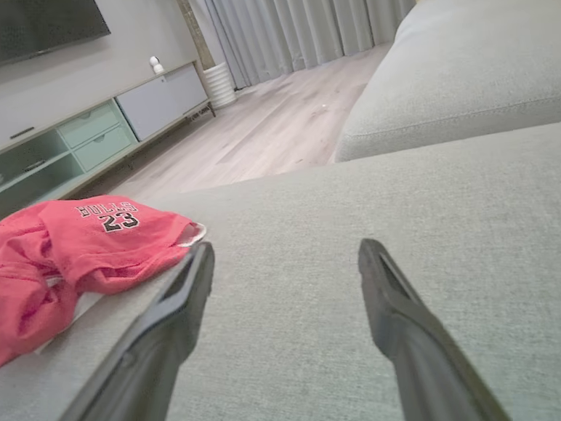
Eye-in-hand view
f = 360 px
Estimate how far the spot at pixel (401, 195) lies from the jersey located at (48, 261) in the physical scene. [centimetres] 31.5 cm
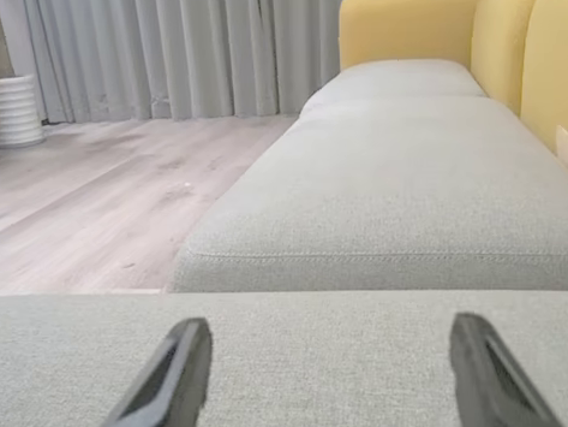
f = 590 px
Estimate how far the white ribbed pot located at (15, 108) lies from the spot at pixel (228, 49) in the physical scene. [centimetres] 129.9 cm
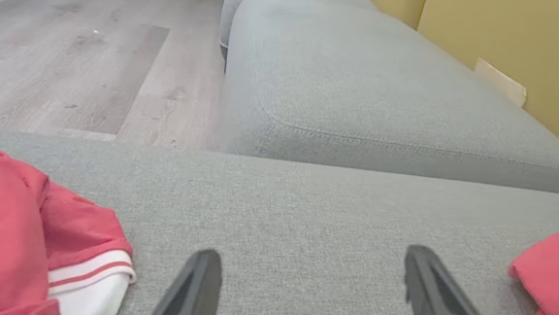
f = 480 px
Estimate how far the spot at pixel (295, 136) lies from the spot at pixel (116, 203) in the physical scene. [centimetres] 34.9 cm
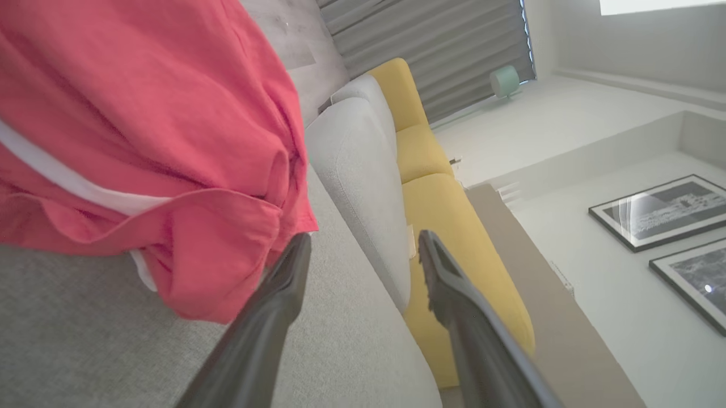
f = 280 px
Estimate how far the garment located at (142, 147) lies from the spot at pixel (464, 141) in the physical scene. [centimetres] 289.1 cm
